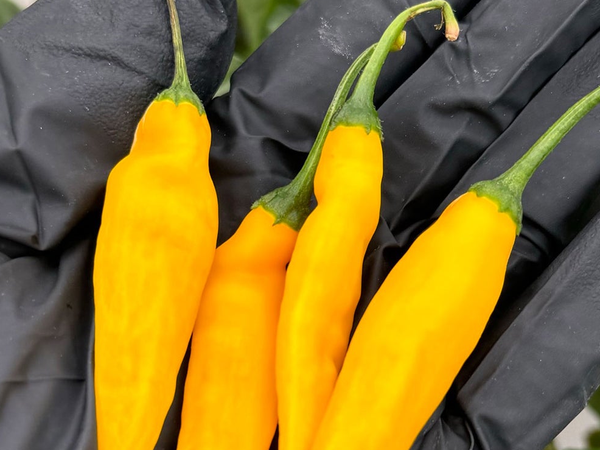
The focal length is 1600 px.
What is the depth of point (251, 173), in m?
0.275
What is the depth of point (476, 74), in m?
0.270
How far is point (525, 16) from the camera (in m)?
0.268
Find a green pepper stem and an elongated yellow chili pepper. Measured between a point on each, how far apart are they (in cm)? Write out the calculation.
Green pepper stem: pixel (302, 183), depth ≈ 25.4 cm
Elongated yellow chili pepper: pixel (238, 378), depth ≈ 24.9 cm
Difference across the image ≈ 3.2 cm
Depth difference = 25.4 − 24.9 = 0.5 cm
Distance = √(difference across the image² + depth difference²) = √(3.2² + 0.5²) = 3.2 cm
